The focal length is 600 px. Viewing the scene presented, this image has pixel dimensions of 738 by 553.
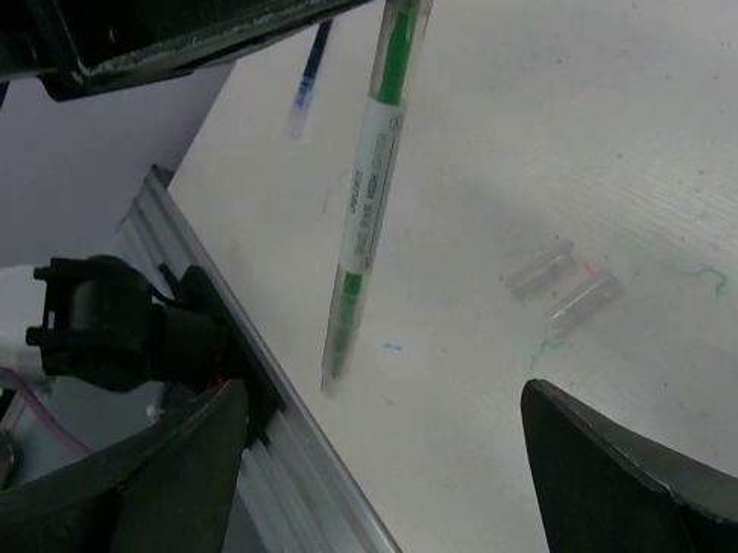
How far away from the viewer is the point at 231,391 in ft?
0.444

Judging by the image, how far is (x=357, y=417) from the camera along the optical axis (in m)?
0.402

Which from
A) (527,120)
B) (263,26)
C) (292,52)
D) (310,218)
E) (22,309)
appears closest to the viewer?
(263,26)

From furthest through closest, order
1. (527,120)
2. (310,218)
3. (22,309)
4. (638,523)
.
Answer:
(310,218), (22,309), (527,120), (638,523)

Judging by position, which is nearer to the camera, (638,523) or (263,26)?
(638,523)

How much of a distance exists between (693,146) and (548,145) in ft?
0.270

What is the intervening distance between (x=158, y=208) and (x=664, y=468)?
67.0cm

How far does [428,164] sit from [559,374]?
178mm

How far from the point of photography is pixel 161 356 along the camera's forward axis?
17.89 inches

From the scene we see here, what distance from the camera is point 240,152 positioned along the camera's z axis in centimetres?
60.2

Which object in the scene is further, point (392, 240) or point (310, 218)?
point (310, 218)

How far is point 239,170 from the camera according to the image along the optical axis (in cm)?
59.5

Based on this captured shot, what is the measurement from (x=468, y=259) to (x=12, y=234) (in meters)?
0.558

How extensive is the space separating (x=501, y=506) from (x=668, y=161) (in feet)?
0.657

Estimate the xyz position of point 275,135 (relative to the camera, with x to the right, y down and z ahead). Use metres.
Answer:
(-0.087, -0.130, 0.563)

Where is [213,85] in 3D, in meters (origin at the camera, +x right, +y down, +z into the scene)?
(-0.180, -0.220, 0.700)

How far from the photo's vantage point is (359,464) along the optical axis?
39.0 cm

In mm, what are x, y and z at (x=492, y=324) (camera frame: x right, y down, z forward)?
(73, 28, 348)

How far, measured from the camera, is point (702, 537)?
0.205 ft

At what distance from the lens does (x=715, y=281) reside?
0.888 feet

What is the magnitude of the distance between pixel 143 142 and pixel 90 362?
0.365m

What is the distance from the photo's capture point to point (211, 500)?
0.385 ft

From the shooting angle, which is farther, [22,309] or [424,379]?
[22,309]
